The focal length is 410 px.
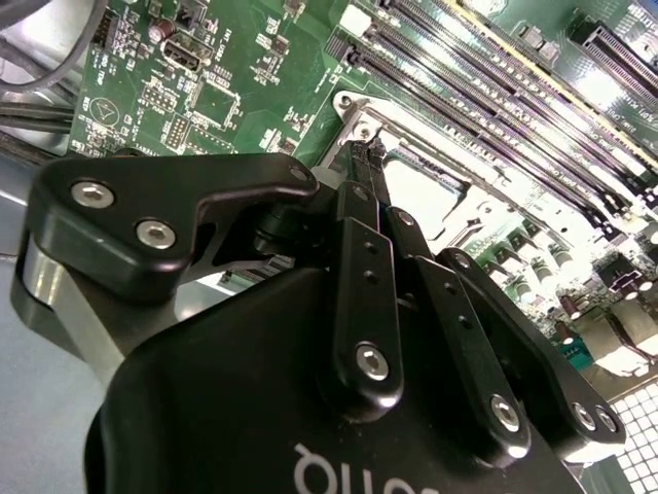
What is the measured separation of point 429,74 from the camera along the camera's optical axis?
6.09 inches

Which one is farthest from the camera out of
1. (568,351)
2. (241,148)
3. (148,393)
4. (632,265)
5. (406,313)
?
(568,351)

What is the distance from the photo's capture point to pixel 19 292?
0.271 feet

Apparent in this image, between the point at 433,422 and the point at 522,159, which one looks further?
the point at 522,159

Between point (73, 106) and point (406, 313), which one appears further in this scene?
point (73, 106)

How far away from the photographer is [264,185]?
4.15 inches

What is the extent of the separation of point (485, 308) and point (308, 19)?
0.12 metres

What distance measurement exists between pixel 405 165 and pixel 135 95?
0.12 m

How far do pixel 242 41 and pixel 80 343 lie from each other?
0.12 metres

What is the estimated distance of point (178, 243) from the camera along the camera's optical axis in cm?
7.5

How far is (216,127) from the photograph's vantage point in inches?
6.92

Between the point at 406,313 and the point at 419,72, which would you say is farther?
the point at 419,72

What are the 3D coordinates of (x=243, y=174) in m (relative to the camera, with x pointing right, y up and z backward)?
(-0.021, 0.018, -0.104)

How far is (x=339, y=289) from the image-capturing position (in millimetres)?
82

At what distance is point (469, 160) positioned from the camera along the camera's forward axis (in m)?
0.18

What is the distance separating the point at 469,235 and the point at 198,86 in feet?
0.46

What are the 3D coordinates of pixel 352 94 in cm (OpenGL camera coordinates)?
(1.0, 6.1, -16.3)

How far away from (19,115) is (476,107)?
0.672 ft

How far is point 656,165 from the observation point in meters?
0.17

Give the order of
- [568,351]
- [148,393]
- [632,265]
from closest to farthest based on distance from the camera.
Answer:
[148,393]
[632,265]
[568,351]

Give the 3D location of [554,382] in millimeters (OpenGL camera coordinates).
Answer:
(53, -32, -94)

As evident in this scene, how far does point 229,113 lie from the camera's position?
0.564 ft

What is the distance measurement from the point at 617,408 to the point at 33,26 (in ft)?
1.11
